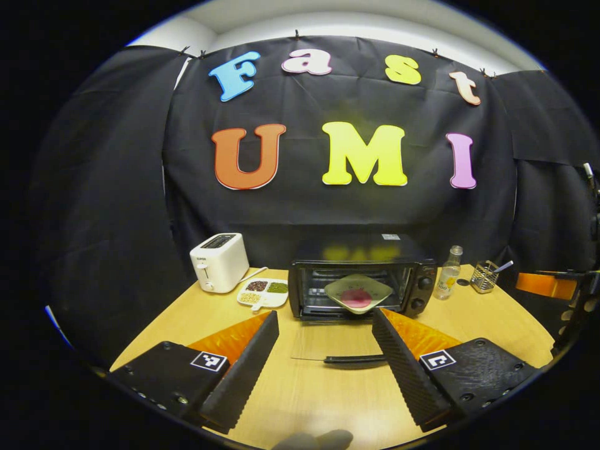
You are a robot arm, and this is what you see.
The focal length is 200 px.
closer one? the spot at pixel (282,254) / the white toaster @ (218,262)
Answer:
The white toaster @ (218,262).
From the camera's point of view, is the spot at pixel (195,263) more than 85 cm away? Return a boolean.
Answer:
False
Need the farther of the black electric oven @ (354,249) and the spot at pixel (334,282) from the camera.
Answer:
The spot at pixel (334,282).
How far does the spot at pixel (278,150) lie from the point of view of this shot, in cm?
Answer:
74.6 cm.
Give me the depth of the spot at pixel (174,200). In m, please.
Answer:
0.774 m.
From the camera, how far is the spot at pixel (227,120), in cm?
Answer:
71.9 cm.
